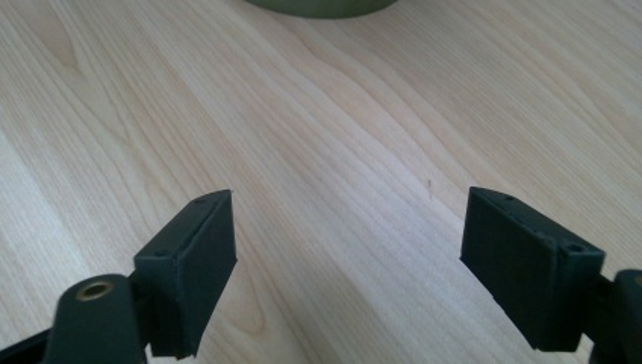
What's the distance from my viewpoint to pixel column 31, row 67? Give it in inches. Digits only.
6.2
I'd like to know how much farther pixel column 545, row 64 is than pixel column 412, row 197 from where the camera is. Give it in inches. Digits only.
2.0
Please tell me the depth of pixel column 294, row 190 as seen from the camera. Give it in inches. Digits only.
6.0
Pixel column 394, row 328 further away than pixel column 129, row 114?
No.
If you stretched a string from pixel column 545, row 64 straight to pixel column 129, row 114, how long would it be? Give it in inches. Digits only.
9.8
